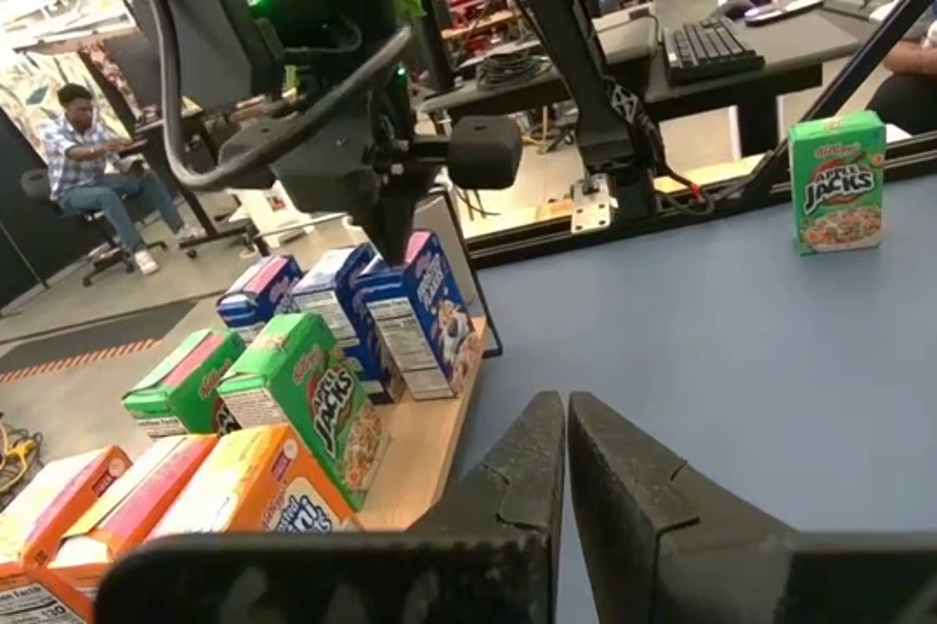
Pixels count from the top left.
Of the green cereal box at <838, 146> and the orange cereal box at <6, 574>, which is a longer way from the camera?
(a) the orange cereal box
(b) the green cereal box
(b) the green cereal box
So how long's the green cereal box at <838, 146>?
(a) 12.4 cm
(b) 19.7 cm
(a) 12.4 cm
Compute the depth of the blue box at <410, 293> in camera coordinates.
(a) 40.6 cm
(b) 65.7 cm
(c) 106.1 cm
(a) 40.6 cm
